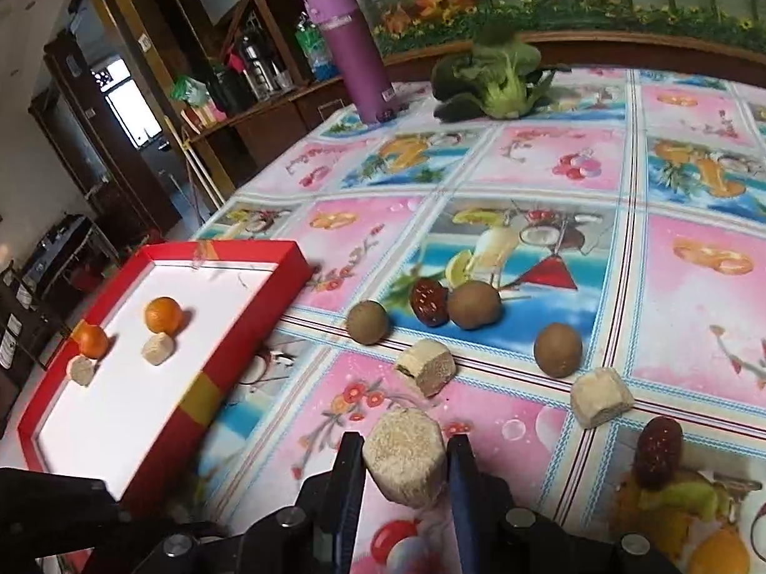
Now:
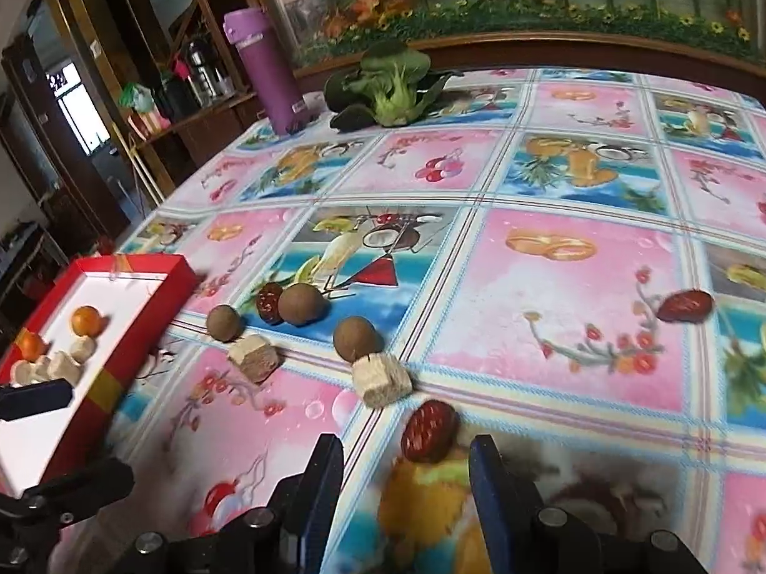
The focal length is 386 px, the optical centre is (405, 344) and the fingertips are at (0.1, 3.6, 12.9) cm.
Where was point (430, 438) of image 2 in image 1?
[664, 460]
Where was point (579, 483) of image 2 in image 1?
out of view
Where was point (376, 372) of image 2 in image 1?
[609, 389]
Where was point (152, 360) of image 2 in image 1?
[261, 362]
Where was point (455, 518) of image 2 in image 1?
[682, 541]
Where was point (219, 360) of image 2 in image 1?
[364, 367]
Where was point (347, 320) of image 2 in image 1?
[553, 327]
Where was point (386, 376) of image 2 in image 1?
[619, 393]
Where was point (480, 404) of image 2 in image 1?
[691, 421]
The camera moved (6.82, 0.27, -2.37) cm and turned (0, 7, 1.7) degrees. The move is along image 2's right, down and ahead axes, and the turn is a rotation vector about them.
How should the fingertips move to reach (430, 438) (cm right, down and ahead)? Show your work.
Match in image 1: (664, 460)
Lens distortion: too large to triangulate
Depth by eye ≈ 13.9 cm
Right of the camera = (x - centre x) * depth / focal length = (430 - 405) * 13.9 / 386 = 0.9 cm
Down from the camera = (y - centre y) * depth / focal length = (438 - 344) * 13.9 / 386 = 3.4 cm
Offset = (right, down, depth) - fingertips = (0.9, 3.4, 13.9) - (0.1, 3.6, 12.9) = (0.8, -0.2, 1.0) cm
Would closing now pinch that exact spot? maybe
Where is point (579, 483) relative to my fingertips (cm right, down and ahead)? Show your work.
Match in image 1: out of view, so can't triangulate
Depth by eye ≈ 12.5 cm
Right of the camera ≈ 6.4 cm
Down from the camera ≈ 5.1 cm
Offset = (right, down, depth) - fingertips = (6.4, 5.1, 12.5) - (0.1, 3.6, 12.9) = (6.3, 1.5, -0.4) cm
Would closing now pinch that exact spot? no
